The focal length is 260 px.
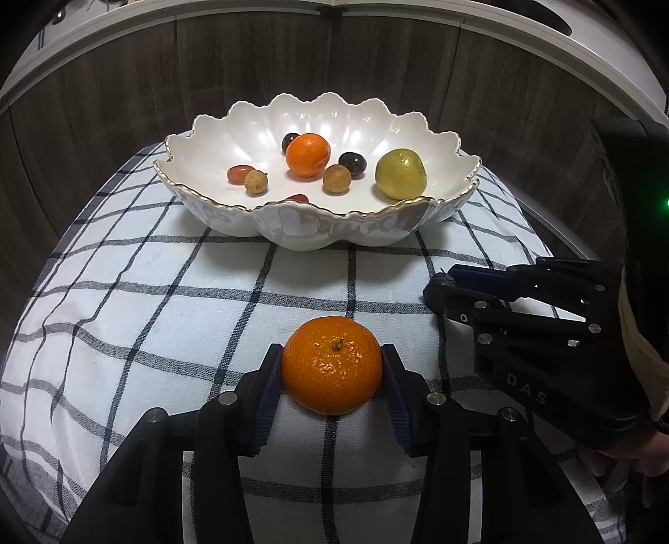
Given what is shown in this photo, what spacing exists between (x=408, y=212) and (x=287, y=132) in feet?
0.80

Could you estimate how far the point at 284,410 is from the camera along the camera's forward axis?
0.376 ft

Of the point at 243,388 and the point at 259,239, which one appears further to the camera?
the point at 259,239

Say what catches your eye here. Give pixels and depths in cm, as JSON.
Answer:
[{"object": "green apple", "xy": [400, 174], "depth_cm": 19.6}, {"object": "checked cloth", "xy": [167, 301], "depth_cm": 14.9}, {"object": "mandarin", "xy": [333, 365], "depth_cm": 9.6}]

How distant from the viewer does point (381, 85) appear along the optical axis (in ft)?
1.67

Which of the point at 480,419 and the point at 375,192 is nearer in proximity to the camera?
the point at 480,419

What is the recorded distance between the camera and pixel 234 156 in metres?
0.25

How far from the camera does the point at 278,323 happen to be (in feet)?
0.48

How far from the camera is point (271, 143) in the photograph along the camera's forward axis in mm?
276

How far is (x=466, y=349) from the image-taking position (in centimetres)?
14.1

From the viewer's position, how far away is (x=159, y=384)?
11.3 centimetres

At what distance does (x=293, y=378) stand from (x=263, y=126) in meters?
0.30

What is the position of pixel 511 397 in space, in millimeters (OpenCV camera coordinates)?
(68, 42, 71)

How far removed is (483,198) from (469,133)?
31.4cm

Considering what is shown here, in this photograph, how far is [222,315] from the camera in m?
0.15

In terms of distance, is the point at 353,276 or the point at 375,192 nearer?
the point at 353,276

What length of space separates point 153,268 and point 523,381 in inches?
9.13

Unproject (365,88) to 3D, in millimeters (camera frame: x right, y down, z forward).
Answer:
(94, -532, 546)
